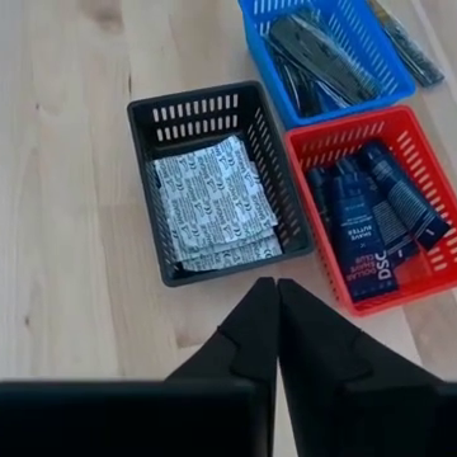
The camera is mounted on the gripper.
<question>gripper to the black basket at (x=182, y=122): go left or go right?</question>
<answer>Left.</answer>
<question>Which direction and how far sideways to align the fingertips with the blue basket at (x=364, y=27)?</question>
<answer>10.5 centimeters right.</answer>
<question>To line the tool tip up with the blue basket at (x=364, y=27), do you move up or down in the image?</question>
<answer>Up.</answer>
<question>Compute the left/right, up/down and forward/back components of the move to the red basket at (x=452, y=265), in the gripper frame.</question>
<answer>15.7 centimeters right / 8.7 centimeters down / 19.8 centimeters forward.</answer>
